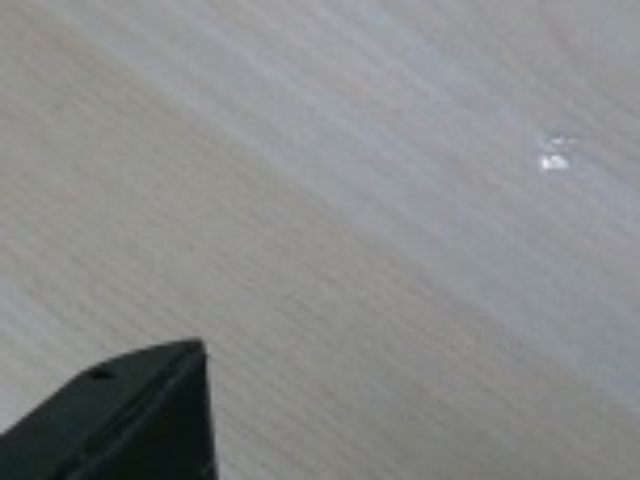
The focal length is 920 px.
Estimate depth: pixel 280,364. Pixel 280,364 sits about 16.5 centimeters away.
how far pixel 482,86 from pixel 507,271 roughly 3.9 centimeters
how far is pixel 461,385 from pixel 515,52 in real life roughly 6.8 centimeters
